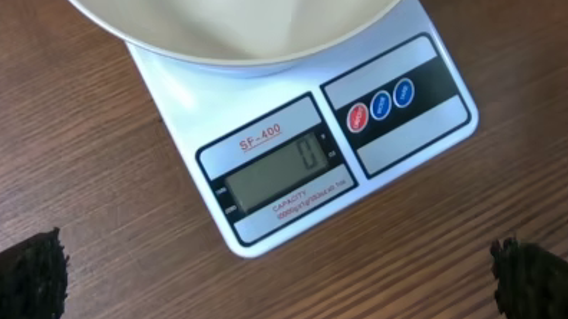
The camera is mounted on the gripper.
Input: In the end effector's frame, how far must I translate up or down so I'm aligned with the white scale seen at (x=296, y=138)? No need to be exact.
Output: 0.05 m down
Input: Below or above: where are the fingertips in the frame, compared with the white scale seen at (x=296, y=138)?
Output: below
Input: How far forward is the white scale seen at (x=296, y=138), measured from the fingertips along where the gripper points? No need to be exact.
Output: 0.14 m
